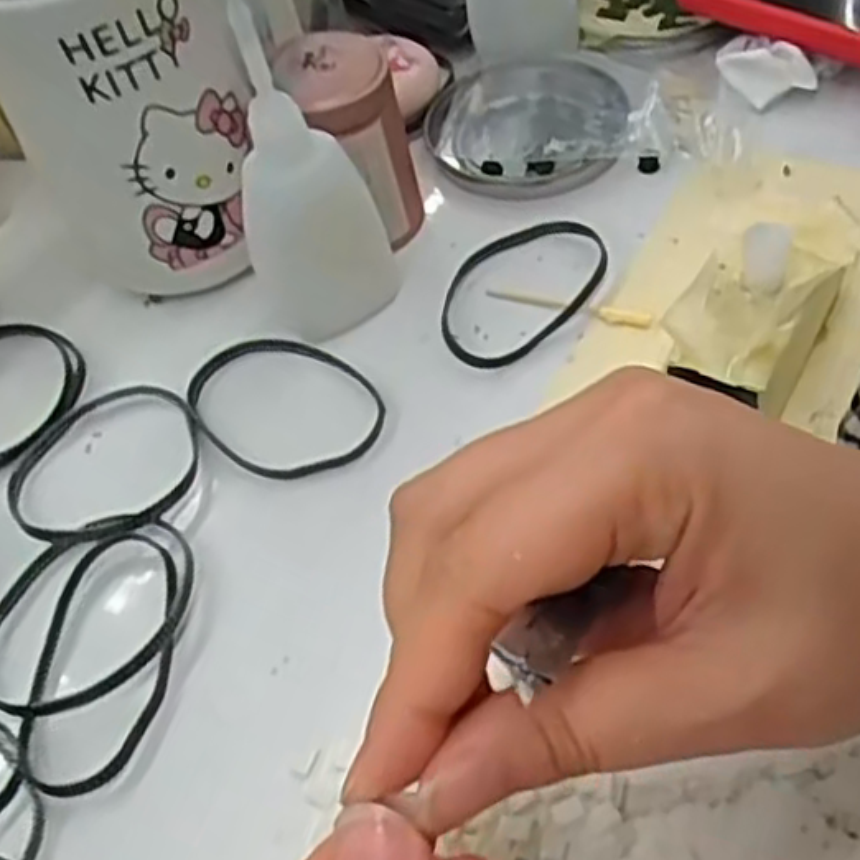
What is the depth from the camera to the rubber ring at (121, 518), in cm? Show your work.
Opposite edges: (7, 504), (197, 431)
Real size across the line of sight ≈ 6.3 cm
Size in pixels = sqrt((197 - 7)^2 + (504 - 431)^2) = 204 px
Focal length ≈ 1050 px
Distance = focal length * real size / size in pixels = 1050 * 6.3 / 204 = 32.4 cm
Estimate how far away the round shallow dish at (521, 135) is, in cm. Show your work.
Opposite edges: (423, 124), (644, 100)
Real size across the line of sight ≈ 8.8 cm
Size in pixels = sqrt((644 - 423)^2 + (124 - 100)^2) = 222 px
Distance = focal length * real size / size in pixels = 1050 * 8.8 / 222 = 41.6 cm
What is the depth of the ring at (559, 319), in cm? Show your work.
Opposite edges: (447, 348), (591, 228)
Real size across the line of sight ≈ 6.4 cm
Size in pixels = sqrt((591 - 447)^2 + (348 - 228)^2) = 187 px
Distance = focal length * real size / size in pixels = 1050 * 6.4 / 187 = 35.9 cm
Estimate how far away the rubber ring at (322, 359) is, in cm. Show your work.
Opposite edges: (188, 407), (386, 407)
Real size across the line of sight ≈ 6.3 cm
Size in pixels = 386 - 188 = 198 px
Distance = focal length * real size / size in pixels = 1050 * 6.3 / 198 = 33.4 cm
